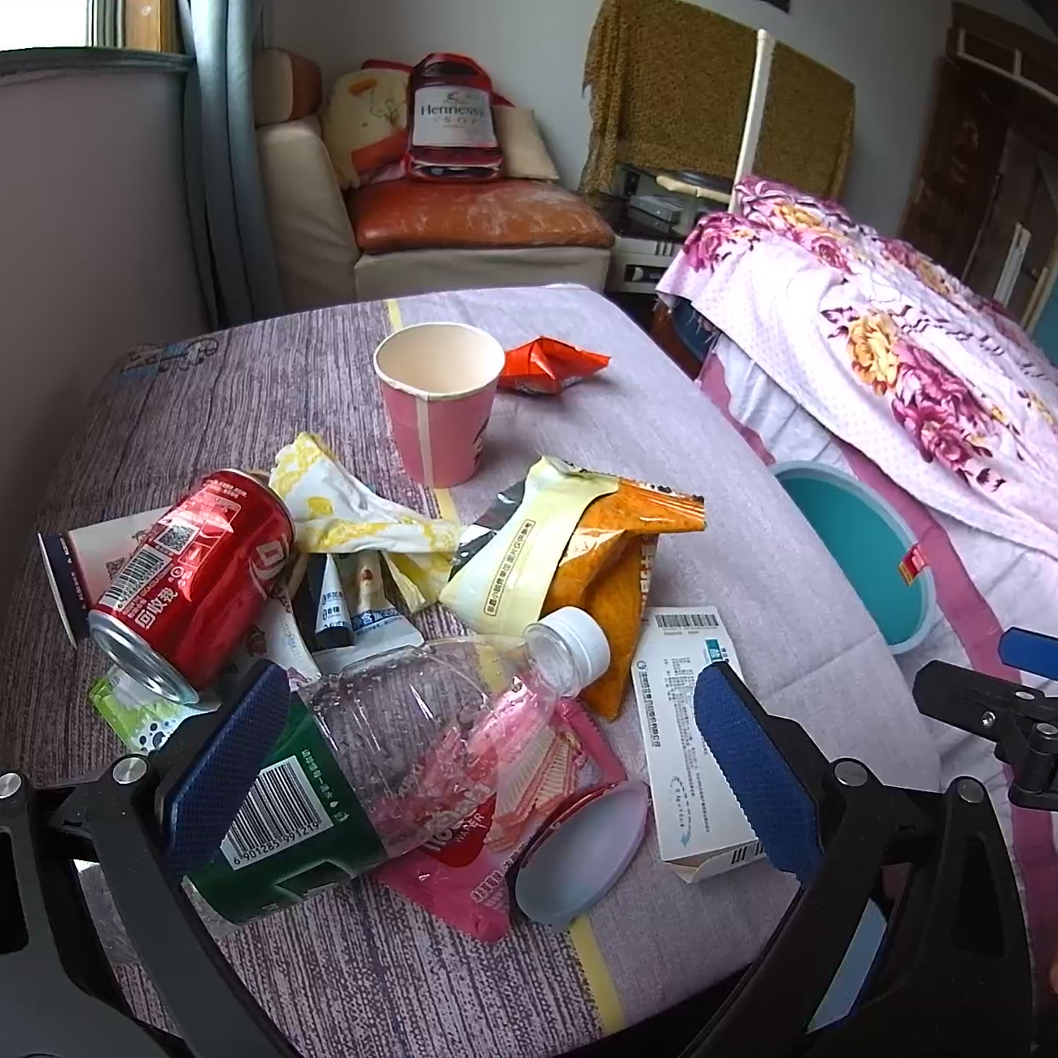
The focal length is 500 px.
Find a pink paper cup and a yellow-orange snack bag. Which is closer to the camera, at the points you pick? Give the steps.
Pink paper cup: pixel (439, 400), depth: about 24.8 cm
Yellow-orange snack bag: pixel (586, 554), depth: about 19.7 cm
Comparison: 19.7 < 24.8
Answer: yellow-orange snack bag
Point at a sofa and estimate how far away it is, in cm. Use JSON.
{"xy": [472, 220], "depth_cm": 100.0}
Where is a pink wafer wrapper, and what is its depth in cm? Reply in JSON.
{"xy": [504, 815], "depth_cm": 15.4}
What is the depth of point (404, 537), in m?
0.24
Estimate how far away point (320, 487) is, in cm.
24.6
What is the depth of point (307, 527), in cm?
22.9
